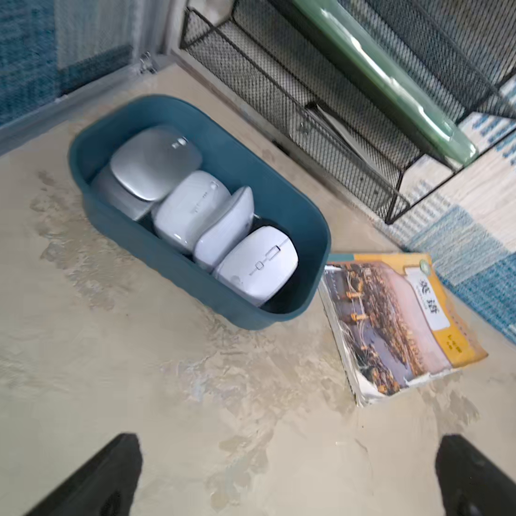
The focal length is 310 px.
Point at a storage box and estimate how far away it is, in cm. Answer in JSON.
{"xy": [284, 206], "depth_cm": 38.4}
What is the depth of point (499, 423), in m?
0.468
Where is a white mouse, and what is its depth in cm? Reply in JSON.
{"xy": [258, 264], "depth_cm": 30.9}
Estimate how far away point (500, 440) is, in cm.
45.1
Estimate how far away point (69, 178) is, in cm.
30.7
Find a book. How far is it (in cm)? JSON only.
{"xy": [405, 340], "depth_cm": 42.2}
